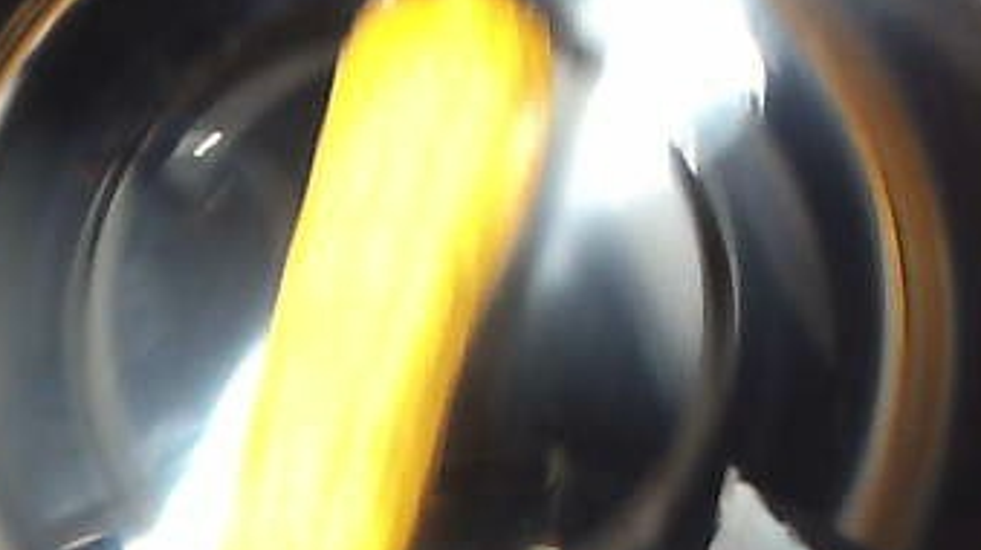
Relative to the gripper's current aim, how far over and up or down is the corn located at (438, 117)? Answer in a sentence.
To line the gripper up with the corn, it should move 2.2 cm right and 1.5 cm up.
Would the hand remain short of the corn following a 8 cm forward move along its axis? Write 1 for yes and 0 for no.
1
